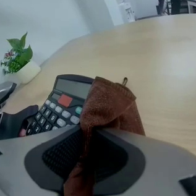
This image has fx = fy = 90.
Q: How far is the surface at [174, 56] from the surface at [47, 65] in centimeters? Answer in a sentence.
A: The surface at [174, 56] and the surface at [47, 65] sit about 52.8 cm from each other.
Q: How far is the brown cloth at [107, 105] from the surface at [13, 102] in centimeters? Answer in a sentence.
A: The brown cloth at [107, 105] and the surface at [13, 102] sit about 42.7 cm from each other.
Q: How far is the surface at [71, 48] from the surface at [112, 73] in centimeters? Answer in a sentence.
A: The surface at [71, 48] and the surface at [112, 73] sit about 39.7 cm from each other.
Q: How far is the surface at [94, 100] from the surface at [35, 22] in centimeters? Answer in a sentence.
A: The surface at [94, 100] and the surface at [35, 22] sit about 71.6 cm from each other.
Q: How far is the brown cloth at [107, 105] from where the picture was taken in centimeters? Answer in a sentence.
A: By my estimate, the brown cloth at [107, 105] is 9.8 cm from the camera.
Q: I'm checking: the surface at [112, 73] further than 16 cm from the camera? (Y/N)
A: Y
